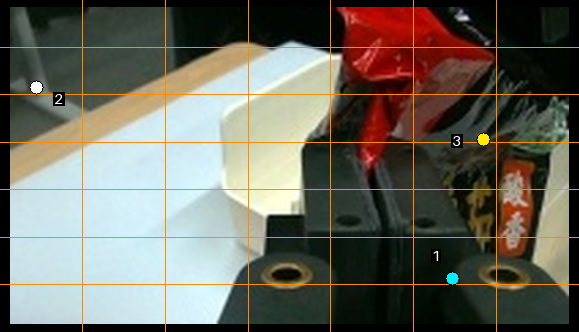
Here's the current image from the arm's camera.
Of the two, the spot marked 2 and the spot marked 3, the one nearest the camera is the spot marked 3.
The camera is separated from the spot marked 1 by 7cm.
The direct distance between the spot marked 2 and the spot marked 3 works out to 193cm.
